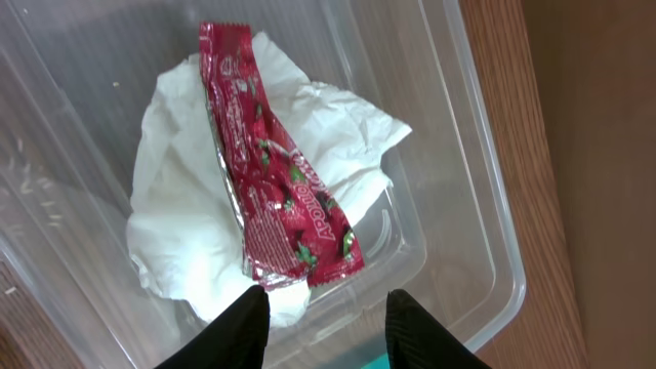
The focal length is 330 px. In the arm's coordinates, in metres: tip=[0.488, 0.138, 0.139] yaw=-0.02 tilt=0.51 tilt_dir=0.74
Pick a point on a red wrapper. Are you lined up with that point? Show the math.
Red wrapper: at (301, 246)
Spot straight below the gripper: (266, 233)
Gap right in the image ≈ 0.018 m
Gap up in the image ≈ -0.008 m
Image right, in the arm's axes = (cos(yaw), sin(yaw)) = (cos(-0.02), sin(-0.02)) = (1.000, -0.020)
Image up, in the arm's axes = (-sin(yaw), cos(yaw)) = (0.020, 1.000)
Move = gap right × image right + gap up × image up = 0.018 × (1.000, -0.020) + (-0.008) × (0.020, 1.000) = (0.018, -0.008) m
Goal = tip + move = (0.488, 0.138) + (0.018, -0.008) = (0.506, 0.130) m
Distance to move = √(0.018² + (-0.008)²) = 0.01970 m
Lined up (within 0.02 m)? 0.01970 < 0.02, so yes
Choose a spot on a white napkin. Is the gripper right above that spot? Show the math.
White napkin: at (182, 231)
Spot straight below the gripper: (266, 233)
Gap right in the image ≈ -0.040 m
Gap up in the image ≈ -0.002 m
Image right, in the arm's axes = (cos(yaw), sin(yaw)) = (cos(-0.02), sin(-0.02)) = (1.000, -0.020)
Image up, in the arm's axes = (-sin(yaw), cos(yaw)) = (0.020, 1.000)
Move = gap right × image right + gap up × image up = -0.040 × (1.000, -0.020) + (-0.002) × (0.020, 1.000) = (-0.040, -0.001) m
Goal = tip + move = (0.488, 0.138) + (-0.040, -0.001) = (0.448, 0.137) m
Distance to move = √((-0.040)² + (-0.001)²) = 0.040 m
Lined up (within 0.02 m)? 0.040 ≥ 0.02, so no
